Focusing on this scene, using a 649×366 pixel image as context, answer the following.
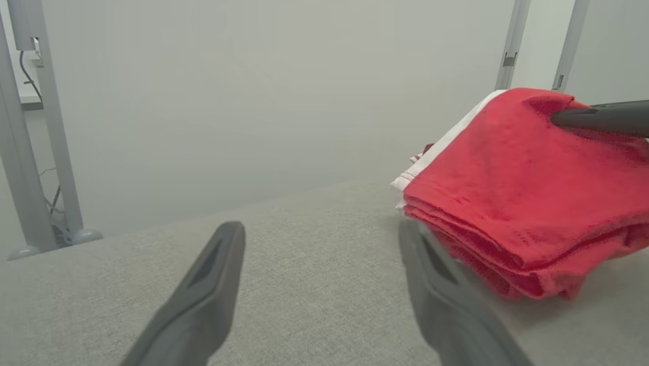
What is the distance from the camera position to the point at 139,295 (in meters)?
0.236

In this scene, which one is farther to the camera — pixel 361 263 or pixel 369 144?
pixel 369 144

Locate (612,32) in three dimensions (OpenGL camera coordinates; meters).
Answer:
(0.640, 0.333, -0.852)

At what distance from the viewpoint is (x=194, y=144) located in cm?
62.5

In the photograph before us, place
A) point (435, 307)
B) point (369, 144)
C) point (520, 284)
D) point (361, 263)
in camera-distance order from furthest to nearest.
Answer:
1. point (369, 144)
2. point (361, 263)
3. point (520, 284)
4. point (435, 307)

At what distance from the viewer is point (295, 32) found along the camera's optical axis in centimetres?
66.4

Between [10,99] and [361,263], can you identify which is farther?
[10,99]

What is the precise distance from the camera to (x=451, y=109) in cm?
97.0

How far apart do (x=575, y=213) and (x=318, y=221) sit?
0.195m

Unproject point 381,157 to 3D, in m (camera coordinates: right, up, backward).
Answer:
(0.130, 0.057, -0.887)

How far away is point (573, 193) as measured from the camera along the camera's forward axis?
0.808 feet

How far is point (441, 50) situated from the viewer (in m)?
0.881

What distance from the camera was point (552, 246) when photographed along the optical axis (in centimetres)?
21.8

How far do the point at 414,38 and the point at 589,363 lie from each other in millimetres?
737

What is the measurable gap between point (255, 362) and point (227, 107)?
0.510m

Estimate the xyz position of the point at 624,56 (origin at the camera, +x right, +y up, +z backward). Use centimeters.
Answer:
(66.0, 27.8, -84.1)

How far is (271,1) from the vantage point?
2.041ft

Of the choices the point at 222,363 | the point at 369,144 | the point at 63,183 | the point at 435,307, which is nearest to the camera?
the point at 435,307

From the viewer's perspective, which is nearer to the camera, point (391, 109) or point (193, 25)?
point (193, 25)

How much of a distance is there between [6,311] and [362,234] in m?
0.243

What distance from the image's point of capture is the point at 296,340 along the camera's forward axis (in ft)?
0.667

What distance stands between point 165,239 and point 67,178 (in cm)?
32.5

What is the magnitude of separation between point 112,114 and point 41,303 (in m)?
0.378
